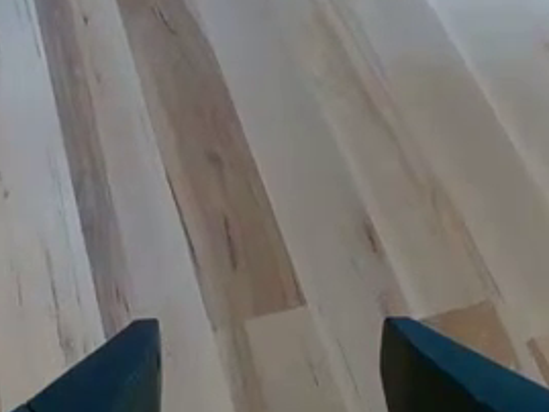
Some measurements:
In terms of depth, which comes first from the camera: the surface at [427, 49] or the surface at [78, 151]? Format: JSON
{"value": "surface at [78, 151]"}
